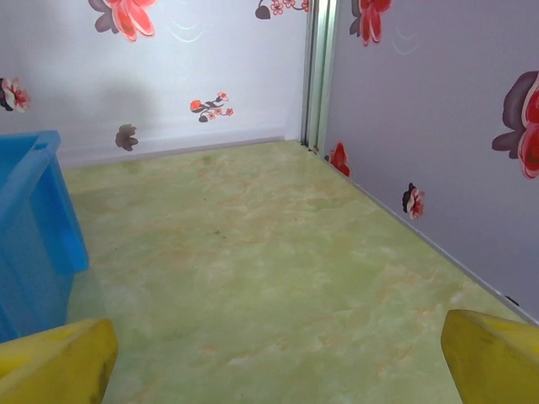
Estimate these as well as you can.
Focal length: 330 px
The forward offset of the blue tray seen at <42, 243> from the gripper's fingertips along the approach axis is 10.9 cm.
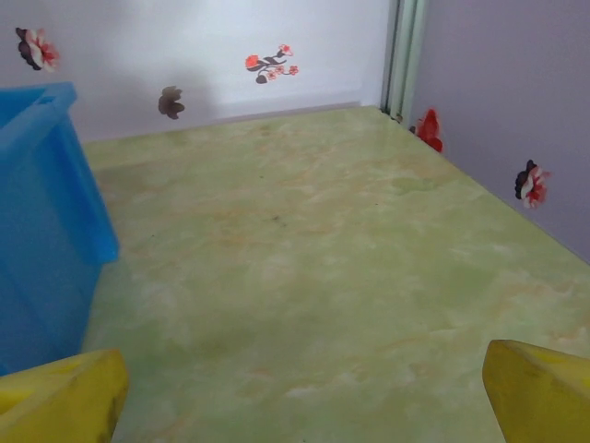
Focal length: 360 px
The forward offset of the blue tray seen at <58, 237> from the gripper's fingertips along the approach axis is 9.6 cm.
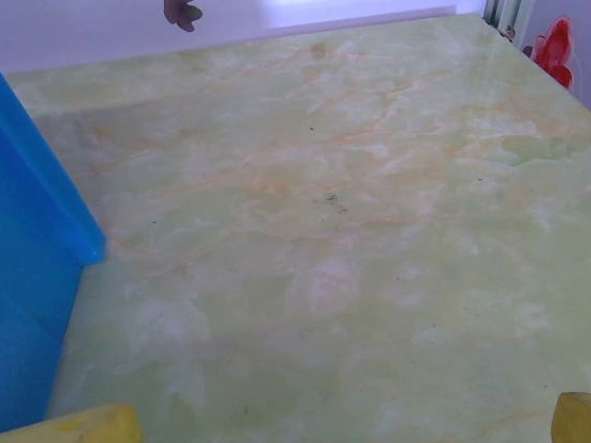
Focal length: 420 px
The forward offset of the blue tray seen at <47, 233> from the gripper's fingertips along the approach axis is 9.2 cm.
